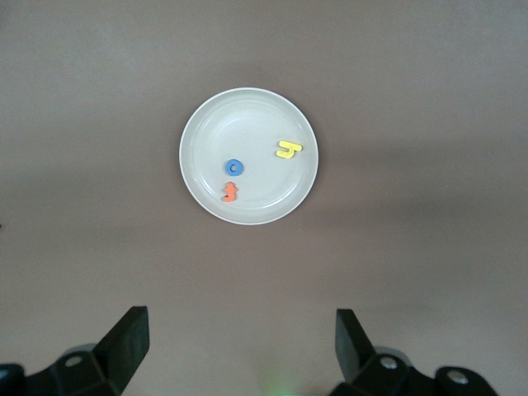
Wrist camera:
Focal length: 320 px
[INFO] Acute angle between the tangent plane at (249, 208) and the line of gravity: 72°
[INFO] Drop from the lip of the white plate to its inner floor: 1.6 cm
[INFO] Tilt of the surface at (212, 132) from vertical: 77°
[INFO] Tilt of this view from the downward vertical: 18°
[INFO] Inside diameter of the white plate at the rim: 18.7 cm
